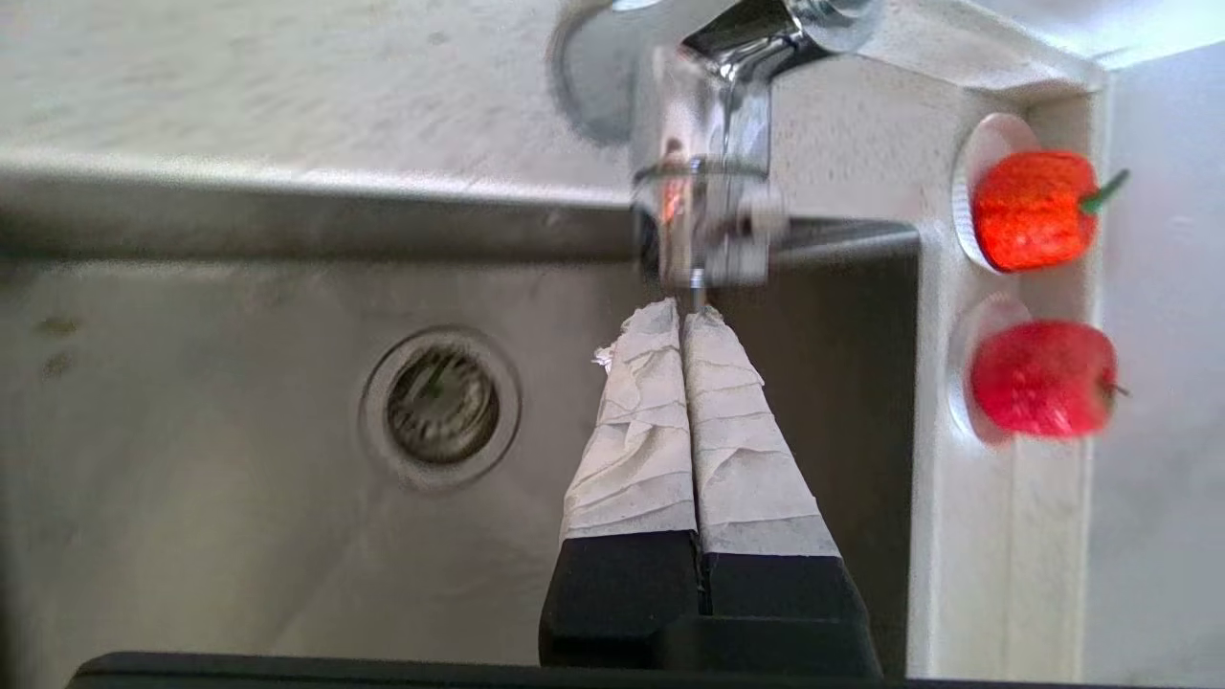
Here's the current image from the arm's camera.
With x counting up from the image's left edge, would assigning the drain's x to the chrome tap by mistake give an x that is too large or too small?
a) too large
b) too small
b
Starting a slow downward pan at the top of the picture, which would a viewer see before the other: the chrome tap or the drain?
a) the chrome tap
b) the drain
a
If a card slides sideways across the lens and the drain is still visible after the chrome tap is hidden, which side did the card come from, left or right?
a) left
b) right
b
